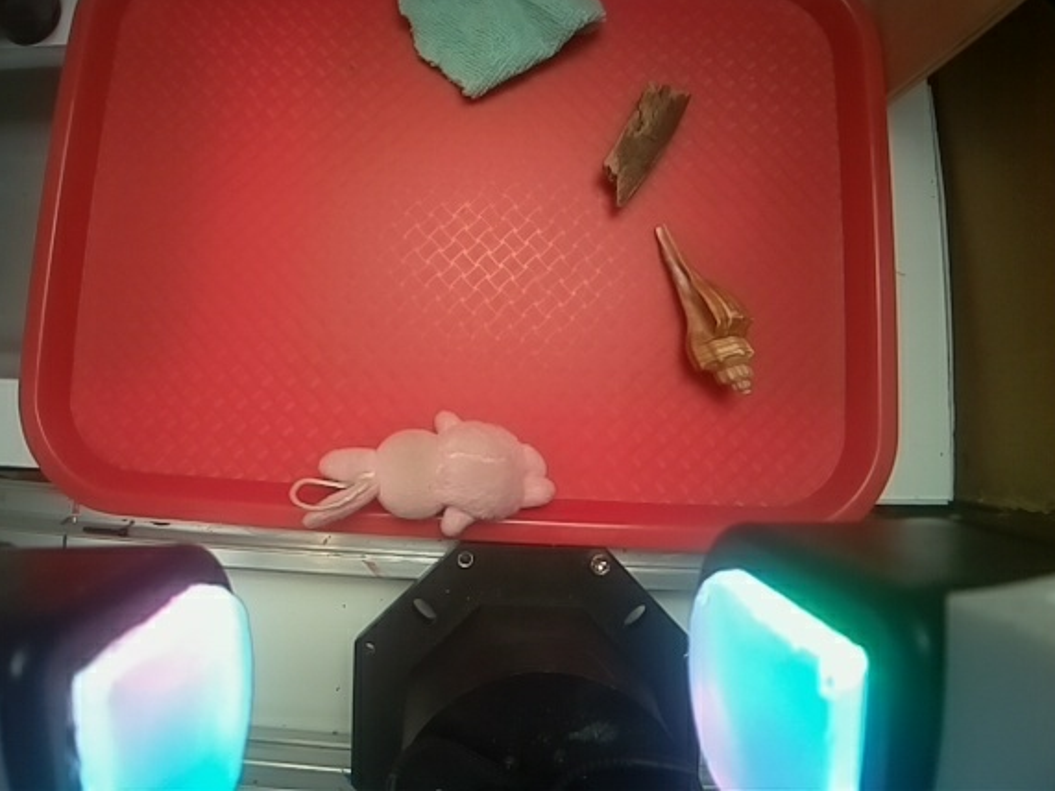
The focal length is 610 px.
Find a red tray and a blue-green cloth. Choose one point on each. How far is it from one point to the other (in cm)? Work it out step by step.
Red tray: at (259, 235), depth: about 30.0 cm
Blue-green cloth: at (494, 8), depth: about 29.5 cm
Gap across the image: about 16.1 cm
Depth gap = 30.0 - 29.5 = 0.5 cm
Distance = sqrt(gap across the image^2 + depth gap^2) = sqrt(16.1^2 + 0.5^2) = 16.1 cm
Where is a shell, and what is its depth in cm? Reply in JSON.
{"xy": [710, 315], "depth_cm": 26.9}
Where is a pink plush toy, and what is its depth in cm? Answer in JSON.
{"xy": [440, 470], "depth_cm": 25.1}
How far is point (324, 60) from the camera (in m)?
0.308
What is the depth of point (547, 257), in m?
0.293
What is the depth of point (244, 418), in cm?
29.1
